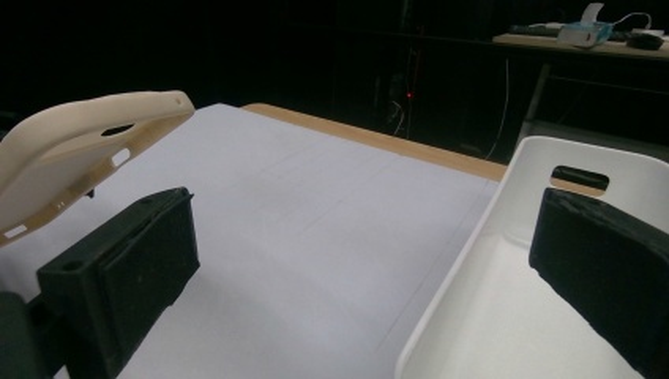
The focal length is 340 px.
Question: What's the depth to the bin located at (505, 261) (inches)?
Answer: 11.6 inches

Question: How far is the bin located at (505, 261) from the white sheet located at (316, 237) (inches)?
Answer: 6.6 inches

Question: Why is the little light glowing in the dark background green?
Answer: It's red, not green.

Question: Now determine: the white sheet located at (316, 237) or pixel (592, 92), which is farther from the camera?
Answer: Pixel (592, 92)

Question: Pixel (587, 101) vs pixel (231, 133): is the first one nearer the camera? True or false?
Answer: False

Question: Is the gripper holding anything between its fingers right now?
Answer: No, there is nothing between the fingers.

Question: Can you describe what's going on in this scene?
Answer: Two dark gripper fingers reach over a table covered with a pale sheet. A white bin with a handle slot is on the right, and a beige object with rounded edges and cutouts is on the left. The background is mostly dark, with a few items on another surface at the upper right.

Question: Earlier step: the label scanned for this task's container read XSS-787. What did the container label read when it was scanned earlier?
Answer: XSS-787

